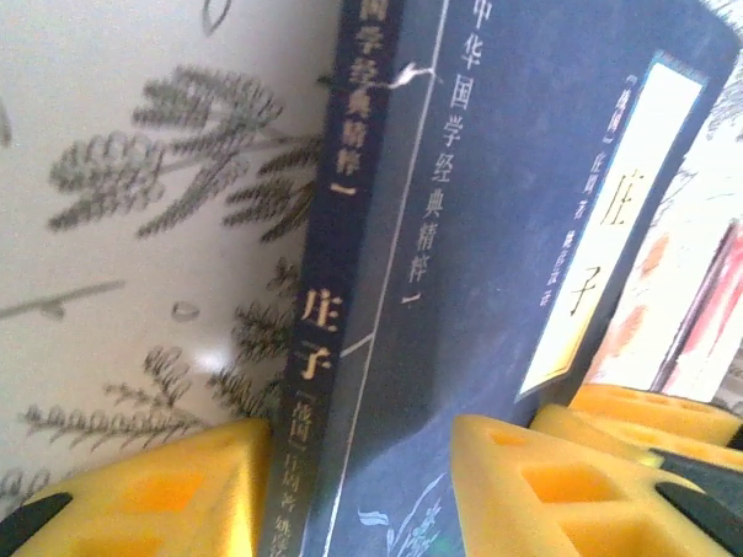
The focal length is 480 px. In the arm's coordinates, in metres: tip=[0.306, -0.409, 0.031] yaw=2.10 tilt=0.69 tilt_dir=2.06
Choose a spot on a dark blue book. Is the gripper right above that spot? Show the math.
Dark blue book: at (517, 108)
Spot straight below the gripper: (362, 437)
Gap right in the picture ~ 0.028 m
Gap up in the picture ~ 0.060 m
Picture right, in the arm's axes = (cos(yaw), sin(yaw)) = (cos(2.10), sin(2.10)) = (-0.505, 0.863)
Picture up, in the arm's axes = (-sin(yaw), cos(yaw)) = (-0.863, -0.505)
Move = gap right * picture right + gap up * picture up = 0.028 * (-0.505, 0.863) + 0.060 * (-0.863, -0.505) = (-0.066, -0.006) m
Goal = tip + move = (0.306, -0.409) + (-0.066, -0.006) = (0.240, -0.415) m
Length of the move = sqrt((-0.066)**2 + (-0.006)**2) = 0.066 m
Lined up (within 0.02 m)? 0.066 >= 0.02, so no
